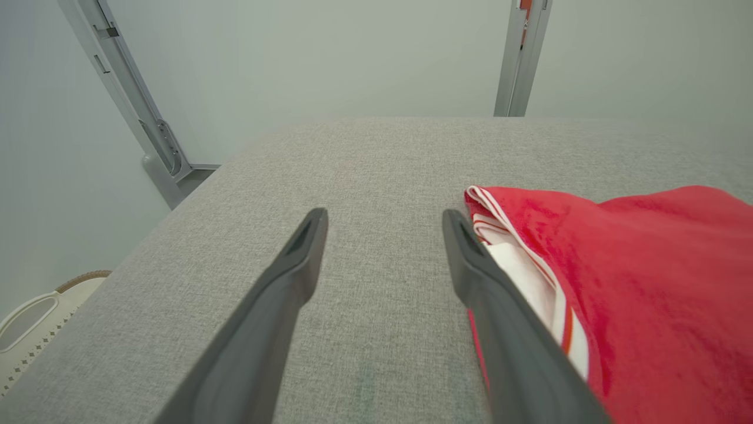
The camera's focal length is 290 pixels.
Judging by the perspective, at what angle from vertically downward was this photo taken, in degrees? 48 degrees
